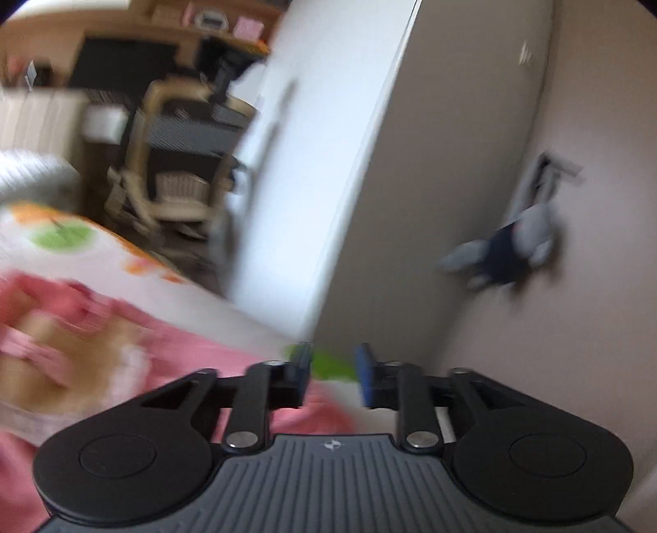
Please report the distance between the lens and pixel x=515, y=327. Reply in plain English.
Roughly 77 cm from the viewpoint.
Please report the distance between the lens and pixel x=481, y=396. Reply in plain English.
Roughly 7 cm from the viewpoint.
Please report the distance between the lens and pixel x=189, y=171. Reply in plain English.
Roughly 105 cm from the viewpoint.
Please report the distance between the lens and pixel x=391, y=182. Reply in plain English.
Roughly 65 cm from the viewpoint.
